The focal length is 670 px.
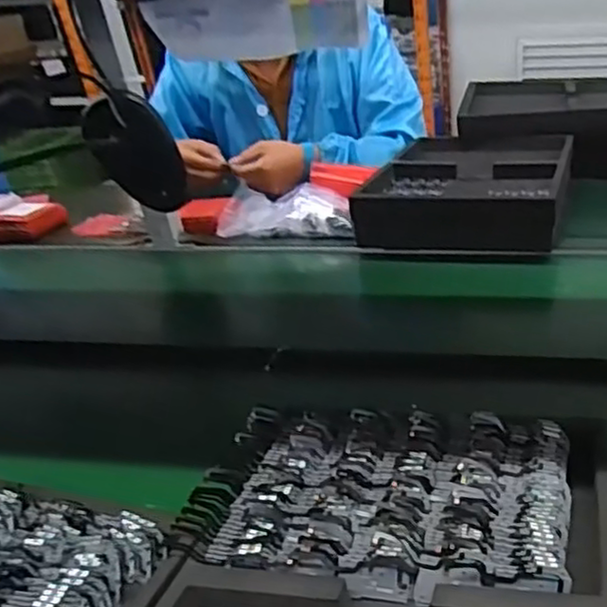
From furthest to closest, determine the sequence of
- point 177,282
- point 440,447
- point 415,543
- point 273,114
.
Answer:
point 273,114, point 177,282, point 440,447, point 415,543

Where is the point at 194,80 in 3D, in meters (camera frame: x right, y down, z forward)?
(-0.190, -0.417, 1.546)

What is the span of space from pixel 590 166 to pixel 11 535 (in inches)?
44.31

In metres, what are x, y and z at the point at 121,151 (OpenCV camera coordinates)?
(-0.240, -0.198, 1.104)

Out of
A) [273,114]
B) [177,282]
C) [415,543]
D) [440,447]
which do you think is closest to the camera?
[415,543]

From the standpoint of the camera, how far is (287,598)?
421 mm

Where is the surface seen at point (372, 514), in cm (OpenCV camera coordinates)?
(5.1, 15.6, 47.2)

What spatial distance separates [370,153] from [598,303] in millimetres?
529

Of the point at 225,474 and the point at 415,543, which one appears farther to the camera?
the point at 225,474

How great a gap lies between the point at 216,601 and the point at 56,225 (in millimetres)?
1004

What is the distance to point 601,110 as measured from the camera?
1198mm

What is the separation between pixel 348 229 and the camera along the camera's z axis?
3.586 ft

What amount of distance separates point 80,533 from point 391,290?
2.218 feet

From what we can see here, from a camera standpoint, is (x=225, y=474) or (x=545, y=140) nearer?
(x=225, y=474)

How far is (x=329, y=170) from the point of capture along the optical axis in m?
1.19

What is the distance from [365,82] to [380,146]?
14.6cm

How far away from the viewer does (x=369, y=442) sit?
55.1 cm

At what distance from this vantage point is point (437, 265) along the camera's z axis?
1039mm

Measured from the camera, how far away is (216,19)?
986mm

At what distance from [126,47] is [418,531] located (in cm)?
86.8

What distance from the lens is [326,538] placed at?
0.45m

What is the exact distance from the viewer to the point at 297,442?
0.55 metres
